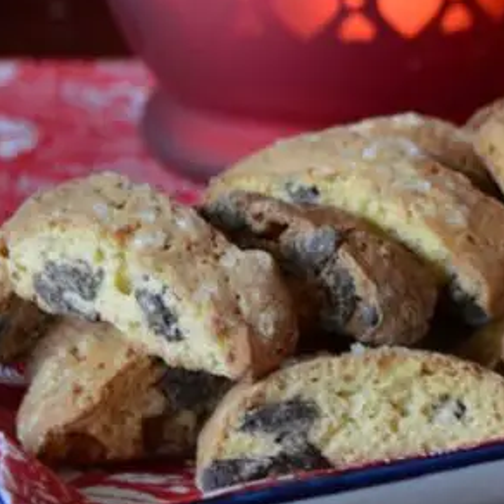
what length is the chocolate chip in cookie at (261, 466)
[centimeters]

2.2 cm

